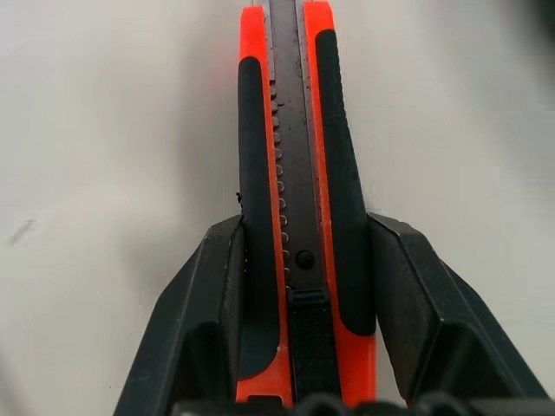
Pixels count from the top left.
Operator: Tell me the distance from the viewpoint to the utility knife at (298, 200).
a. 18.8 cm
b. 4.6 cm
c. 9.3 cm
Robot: c
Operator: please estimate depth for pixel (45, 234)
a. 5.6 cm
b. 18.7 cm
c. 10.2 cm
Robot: c
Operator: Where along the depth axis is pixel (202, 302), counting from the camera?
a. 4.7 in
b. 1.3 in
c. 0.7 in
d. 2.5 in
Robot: d
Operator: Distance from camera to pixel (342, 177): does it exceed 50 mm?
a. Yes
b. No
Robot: a
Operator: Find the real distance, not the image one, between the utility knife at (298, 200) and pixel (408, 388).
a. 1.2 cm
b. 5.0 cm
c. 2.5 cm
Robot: b
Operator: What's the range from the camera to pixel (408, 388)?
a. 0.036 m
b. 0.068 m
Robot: b
